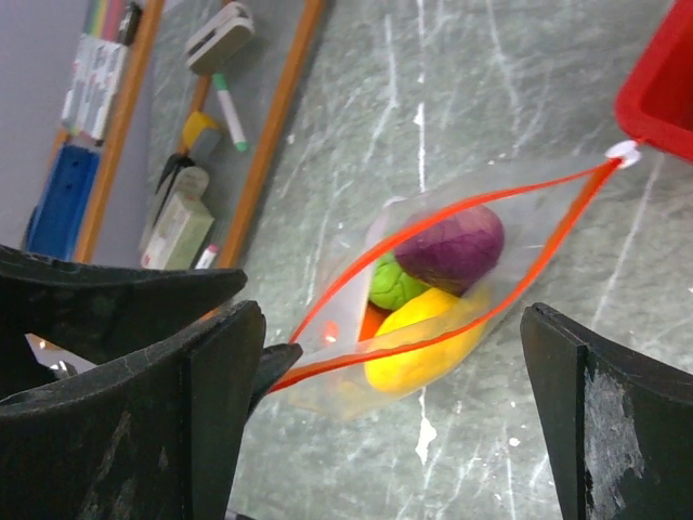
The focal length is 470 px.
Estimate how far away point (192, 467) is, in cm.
10.2
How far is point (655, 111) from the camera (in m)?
0.28
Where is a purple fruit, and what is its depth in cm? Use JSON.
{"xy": [449, 254], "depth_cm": 31.8}
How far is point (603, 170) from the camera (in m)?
0.33
